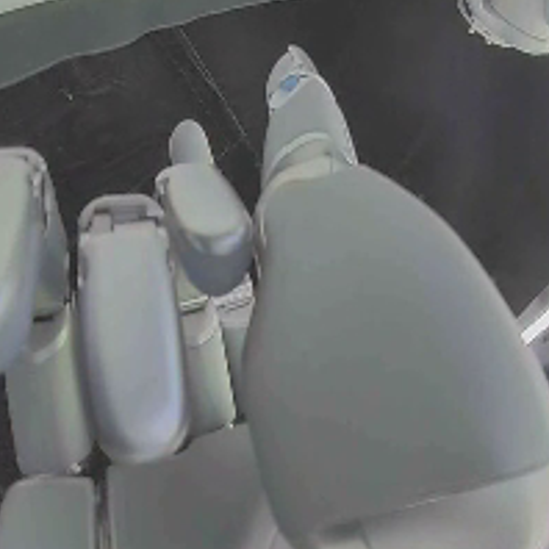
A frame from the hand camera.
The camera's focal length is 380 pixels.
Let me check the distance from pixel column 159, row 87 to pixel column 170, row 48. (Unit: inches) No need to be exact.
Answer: 4
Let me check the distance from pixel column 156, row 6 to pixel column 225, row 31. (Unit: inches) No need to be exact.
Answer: 29
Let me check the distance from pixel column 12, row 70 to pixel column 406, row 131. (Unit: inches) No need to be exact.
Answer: 37
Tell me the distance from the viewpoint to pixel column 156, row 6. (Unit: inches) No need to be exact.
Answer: 12
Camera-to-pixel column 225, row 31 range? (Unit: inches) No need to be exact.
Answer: 37
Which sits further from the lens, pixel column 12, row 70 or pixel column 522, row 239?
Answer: pixel column 522, row 239
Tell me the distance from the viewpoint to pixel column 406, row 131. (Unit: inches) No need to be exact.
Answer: 37
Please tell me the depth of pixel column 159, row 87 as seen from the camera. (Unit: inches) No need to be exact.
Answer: 35
